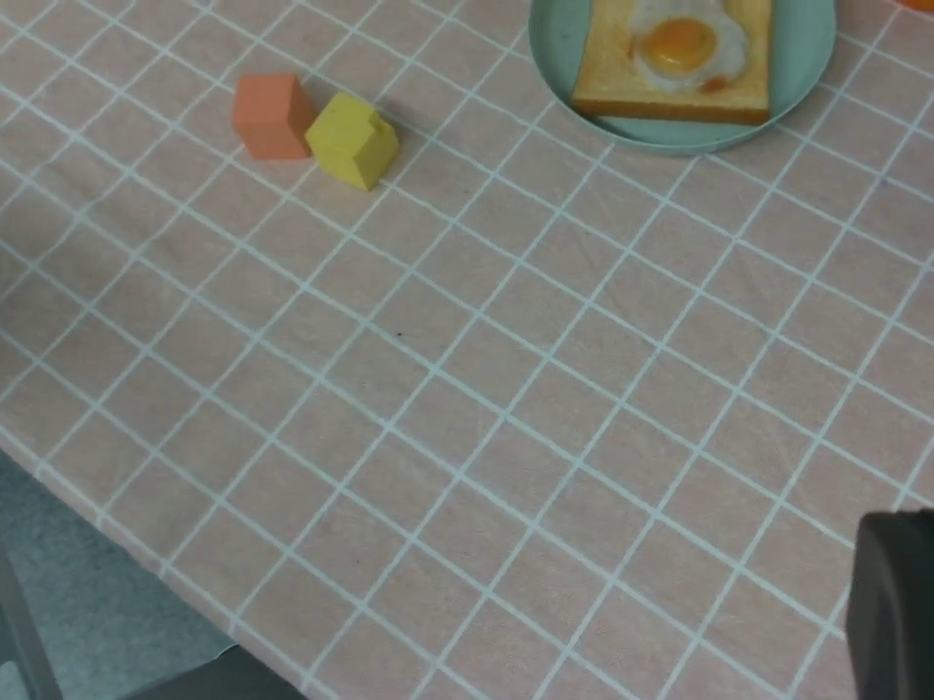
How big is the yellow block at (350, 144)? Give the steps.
Real span ≈ 4.8 cm
Edge pixels: (329, 174), (375, 111)
Span in pixels = √((375 − 329)² + (174 − 111)²) = 78 px
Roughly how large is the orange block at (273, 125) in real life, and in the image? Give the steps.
Real span ≈ 4.9 cm
Edge pixels: (273, 74), (273, 158)
Span in pixels = 158 − 74 = 84 px
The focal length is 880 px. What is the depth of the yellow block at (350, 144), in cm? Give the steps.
Depth = focal length × real span / span in pixels = 880 × 4.8 / 78 = 54.2 cm
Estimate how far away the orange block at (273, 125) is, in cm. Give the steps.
Depth = focal length × real span / span in pixels = 880 × 4.9 / 84 = 51.3 cm
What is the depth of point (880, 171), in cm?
51.5
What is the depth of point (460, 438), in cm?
47.1
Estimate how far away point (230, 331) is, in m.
0.504
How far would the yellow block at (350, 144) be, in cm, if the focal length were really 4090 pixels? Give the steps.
Depth = focal length × real span / span in pixels = 4090 × 4.8 / 78 = 251.7 cm
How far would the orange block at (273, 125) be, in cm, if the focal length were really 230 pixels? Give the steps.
Depth = focal length × real span / span in pixels = 230 × 4.9 / 84 = 13.4 cm
